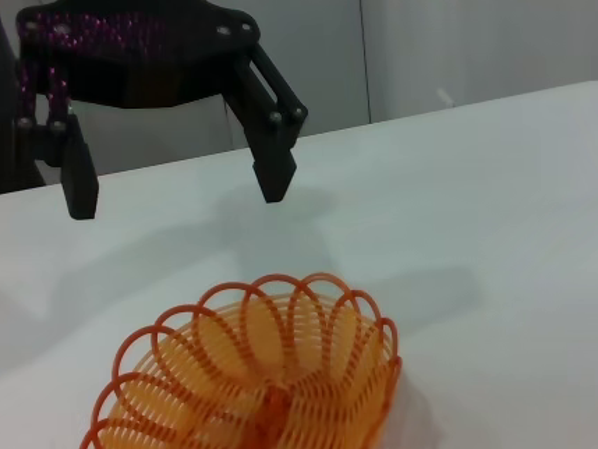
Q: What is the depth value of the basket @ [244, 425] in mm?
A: Somewhere near 421 mm.
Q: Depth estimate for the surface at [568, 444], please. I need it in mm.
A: The camera is 402 mm from the surface at [568, 444].
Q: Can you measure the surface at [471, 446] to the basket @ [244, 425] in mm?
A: Straight line: 112 mm.
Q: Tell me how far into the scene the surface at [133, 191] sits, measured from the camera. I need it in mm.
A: 692 mm from the camera.
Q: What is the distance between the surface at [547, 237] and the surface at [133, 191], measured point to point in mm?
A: Roughly 328 mm.
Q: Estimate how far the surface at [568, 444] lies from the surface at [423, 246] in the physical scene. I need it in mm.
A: That's roughly 202 mm.
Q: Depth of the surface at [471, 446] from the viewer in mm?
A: 405 mm, roughly.
